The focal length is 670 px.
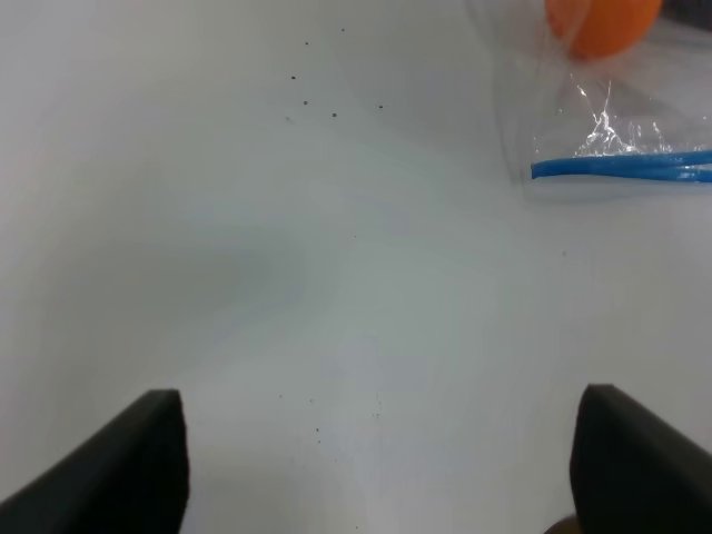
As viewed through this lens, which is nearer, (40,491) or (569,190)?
(40,491)

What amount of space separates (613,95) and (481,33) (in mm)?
108

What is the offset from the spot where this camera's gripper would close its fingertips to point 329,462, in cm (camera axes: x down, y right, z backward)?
(6.5, -1.9, -21.3)

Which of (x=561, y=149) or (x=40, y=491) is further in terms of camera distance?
(x=561, y=149)

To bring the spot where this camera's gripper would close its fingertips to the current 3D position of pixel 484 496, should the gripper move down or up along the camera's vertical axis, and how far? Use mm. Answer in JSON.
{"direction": "down", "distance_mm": 78}

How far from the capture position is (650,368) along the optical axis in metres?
0.367

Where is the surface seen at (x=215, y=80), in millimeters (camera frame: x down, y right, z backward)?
(-133, -103, -475)

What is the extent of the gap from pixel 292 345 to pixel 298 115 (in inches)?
6.75

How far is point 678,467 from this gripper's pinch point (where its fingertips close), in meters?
0.051

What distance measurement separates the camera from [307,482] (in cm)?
33.1

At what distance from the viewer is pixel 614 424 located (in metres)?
0.105

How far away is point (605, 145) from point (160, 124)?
300mm

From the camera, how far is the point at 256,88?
47.2cm

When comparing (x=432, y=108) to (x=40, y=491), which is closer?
(x=40, y=491)

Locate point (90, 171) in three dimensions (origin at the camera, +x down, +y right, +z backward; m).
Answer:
(-0.063, -0.172, -0.430)

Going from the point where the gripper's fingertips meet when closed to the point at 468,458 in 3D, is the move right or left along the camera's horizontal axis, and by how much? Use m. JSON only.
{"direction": "right", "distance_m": 0.050}

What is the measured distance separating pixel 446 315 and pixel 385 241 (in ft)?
0.204

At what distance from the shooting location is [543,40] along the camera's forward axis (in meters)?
0.516

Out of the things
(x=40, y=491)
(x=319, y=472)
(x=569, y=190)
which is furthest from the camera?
(x=569, y=190)

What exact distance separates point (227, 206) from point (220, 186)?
16mm

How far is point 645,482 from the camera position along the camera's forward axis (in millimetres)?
96

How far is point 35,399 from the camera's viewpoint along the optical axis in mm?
355

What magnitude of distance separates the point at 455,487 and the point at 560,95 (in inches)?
11.62

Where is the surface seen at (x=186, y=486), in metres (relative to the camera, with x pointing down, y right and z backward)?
(0.040, -0.033, -0.126)

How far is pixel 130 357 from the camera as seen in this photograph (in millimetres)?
369

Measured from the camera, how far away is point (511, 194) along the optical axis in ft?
1.447

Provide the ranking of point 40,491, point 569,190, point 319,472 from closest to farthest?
point 40,491 < point 319,472 < point 569,190
